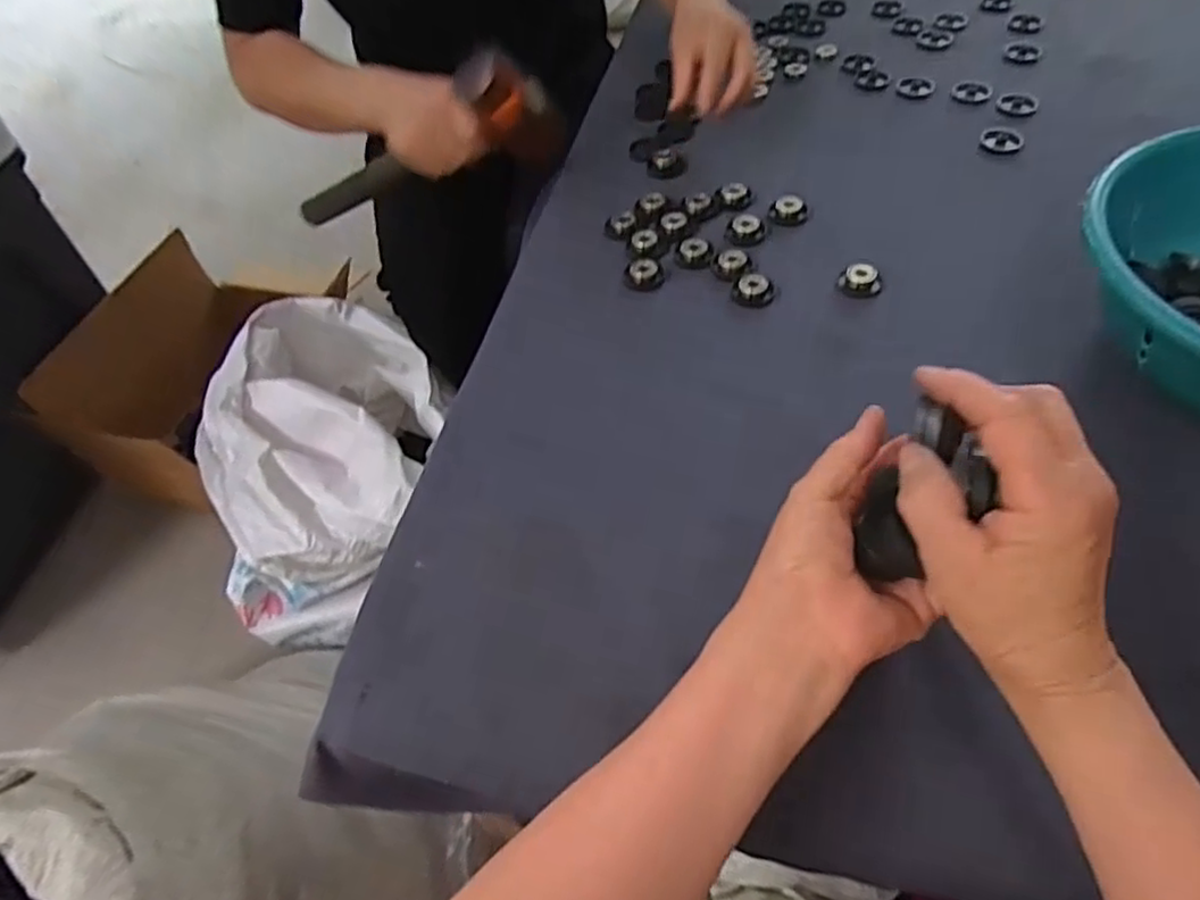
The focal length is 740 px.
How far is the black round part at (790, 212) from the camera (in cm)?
62.3
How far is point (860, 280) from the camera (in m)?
0.556
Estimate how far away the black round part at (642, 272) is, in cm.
58.8
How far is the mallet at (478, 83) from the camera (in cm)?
72.5
